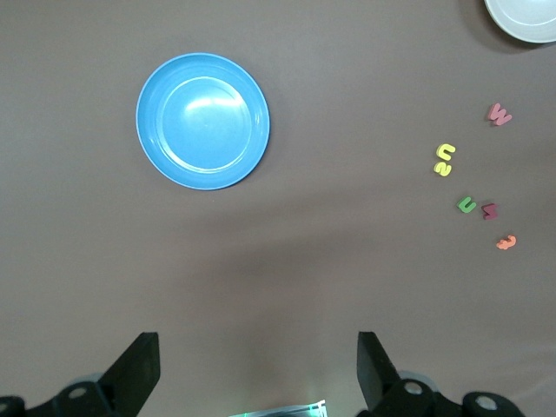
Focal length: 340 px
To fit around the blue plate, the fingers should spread 0.196 meters.
